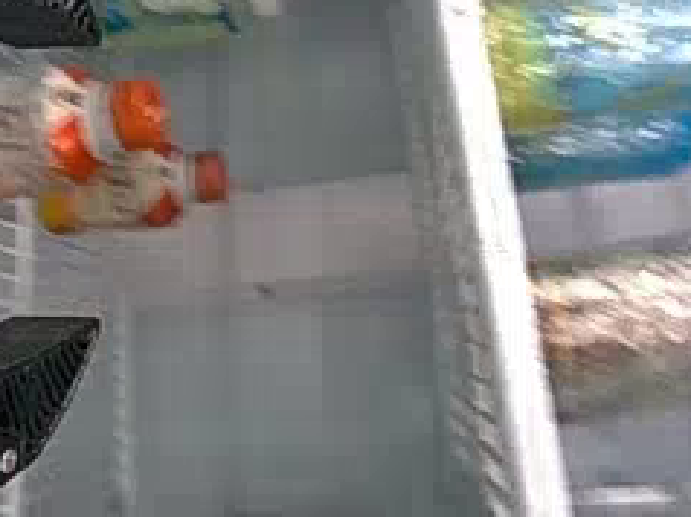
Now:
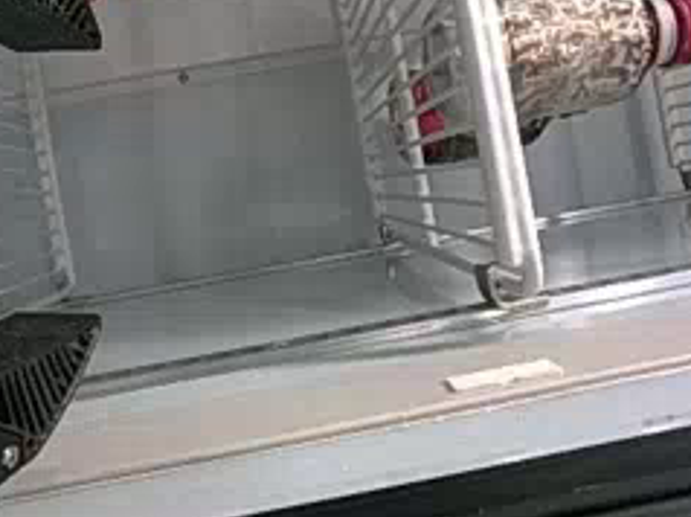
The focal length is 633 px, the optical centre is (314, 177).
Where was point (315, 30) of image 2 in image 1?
[399, 249]
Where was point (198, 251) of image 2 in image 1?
[260, 482]
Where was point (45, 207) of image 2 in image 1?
[115, 418]
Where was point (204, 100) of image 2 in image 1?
[282, 315]
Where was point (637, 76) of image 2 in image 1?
out of view
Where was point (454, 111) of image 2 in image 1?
hidden
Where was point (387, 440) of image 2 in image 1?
out of view
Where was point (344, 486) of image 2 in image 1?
out of view
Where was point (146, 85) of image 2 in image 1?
[226, 296]
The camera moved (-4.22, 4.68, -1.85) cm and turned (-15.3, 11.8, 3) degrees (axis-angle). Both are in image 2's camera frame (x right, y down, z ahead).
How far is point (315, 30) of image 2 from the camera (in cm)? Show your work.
Match in image 1: (399, 249)
Lens distortion: small
Corrected for the turn = (399, 249) rotated by (15.3, -11.8, -3) degrees = (267, 77)
Disparity in x = 267 - 315 = -48 px
Pixels from centre = 267 - 314 = -47 px
Depth = (focal length × move right - pixels from centre × move ahead) / disparity = (633 × (-4.22) - (-47) × (-1.85)) / (-48) = (-2671.26 - 86.95) / (-48) = -2758.21 / (-48) = 57.5 cm
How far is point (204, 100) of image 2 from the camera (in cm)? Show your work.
Match in image 1: (282, 315)
Lens distortion: small
Corrected for the turn = (282, 315) rotated by (15.3, -11.8, -3) degrees = (153, 150)
Disparity in x = 153 - 204 = -51 px
Pixels from centre = 153 - 314 = -161 px
Depth = (focal length × move right - pixels from centre × move ahead) / disparity = (633 × (-4.22) - (-161) × (-1.85)) / (-51) = (-2671.26 - 297.85) / (-51) = -2969.11 / (-51) = 58.2 cm
